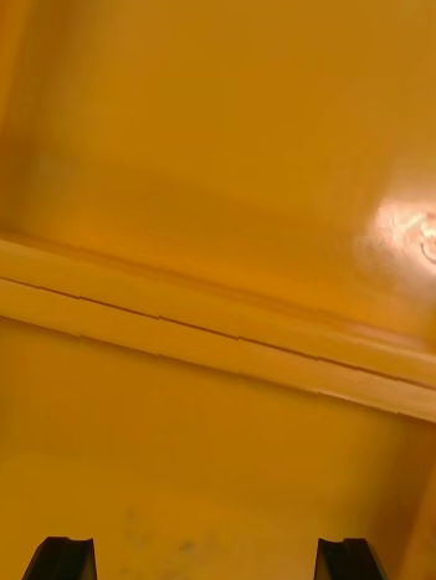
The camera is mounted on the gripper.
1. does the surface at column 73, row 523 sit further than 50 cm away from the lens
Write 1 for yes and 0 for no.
0
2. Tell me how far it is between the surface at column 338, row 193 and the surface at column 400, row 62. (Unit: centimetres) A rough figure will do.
8 cm.
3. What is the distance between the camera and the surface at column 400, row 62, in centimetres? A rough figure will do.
29 cm.
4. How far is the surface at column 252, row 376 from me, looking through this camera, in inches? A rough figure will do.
9 in.
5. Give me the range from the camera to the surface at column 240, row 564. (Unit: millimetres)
286 mm.
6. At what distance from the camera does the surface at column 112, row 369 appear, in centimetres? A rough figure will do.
27 cm.
